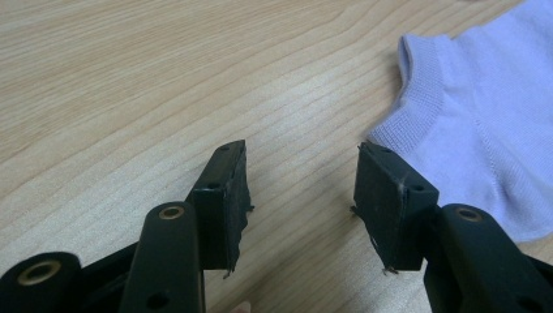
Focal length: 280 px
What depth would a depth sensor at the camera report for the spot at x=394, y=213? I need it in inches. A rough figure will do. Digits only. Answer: 3
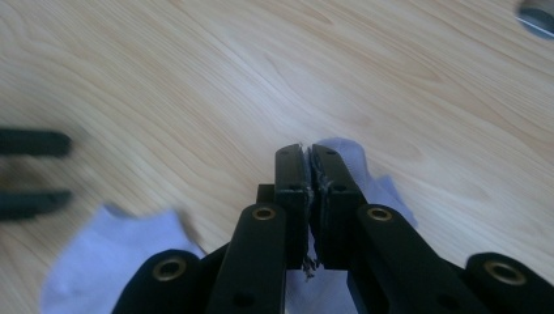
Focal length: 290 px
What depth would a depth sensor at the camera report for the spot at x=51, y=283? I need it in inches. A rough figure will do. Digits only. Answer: 7
